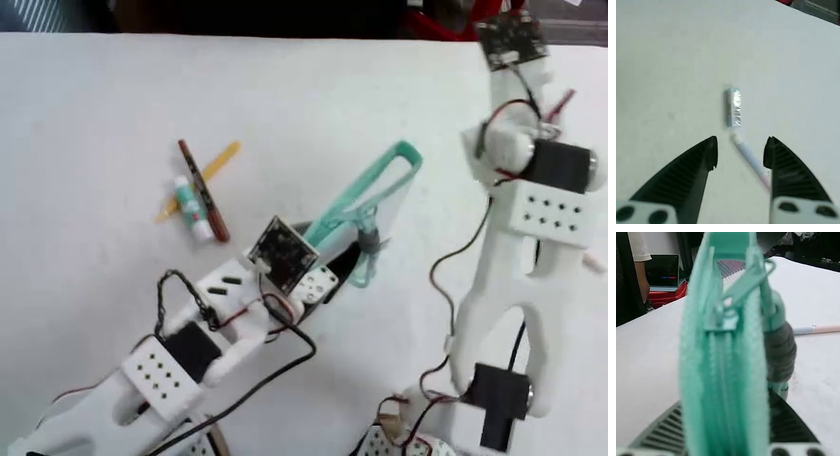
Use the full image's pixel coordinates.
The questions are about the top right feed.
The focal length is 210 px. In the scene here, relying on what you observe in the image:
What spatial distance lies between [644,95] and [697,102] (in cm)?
7.2

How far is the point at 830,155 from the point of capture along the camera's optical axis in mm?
371

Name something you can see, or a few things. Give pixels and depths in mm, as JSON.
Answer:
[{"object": "small silvery block", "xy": [733, 107], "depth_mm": 320}, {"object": "pale pen", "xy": [748, 156], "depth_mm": 320}]

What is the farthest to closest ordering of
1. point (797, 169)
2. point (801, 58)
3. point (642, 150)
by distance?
point (801, 58)
point (642, 150)
point (797, 169)

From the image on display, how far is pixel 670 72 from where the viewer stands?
0.302m

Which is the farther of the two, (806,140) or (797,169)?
(806,140)

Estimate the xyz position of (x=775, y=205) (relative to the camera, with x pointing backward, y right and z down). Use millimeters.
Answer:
(-79, 18, 35)

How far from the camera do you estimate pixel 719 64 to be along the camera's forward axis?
0.327m

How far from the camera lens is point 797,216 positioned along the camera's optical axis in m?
0.075

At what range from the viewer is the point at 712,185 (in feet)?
0.974

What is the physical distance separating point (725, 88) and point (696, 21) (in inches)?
4.50

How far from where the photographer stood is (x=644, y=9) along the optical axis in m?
0.306

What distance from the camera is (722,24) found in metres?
0.340

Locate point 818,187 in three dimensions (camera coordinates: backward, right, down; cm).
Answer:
(-8.9, 3.9, 3.2)

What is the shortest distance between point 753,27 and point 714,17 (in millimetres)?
67

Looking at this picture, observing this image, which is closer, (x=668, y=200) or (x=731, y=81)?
(x=668, y=200)

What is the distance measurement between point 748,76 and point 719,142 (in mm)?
115

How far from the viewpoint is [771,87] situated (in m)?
0.351
